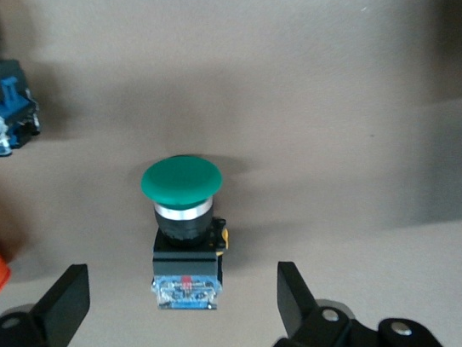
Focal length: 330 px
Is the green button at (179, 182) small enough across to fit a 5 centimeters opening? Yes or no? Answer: yes
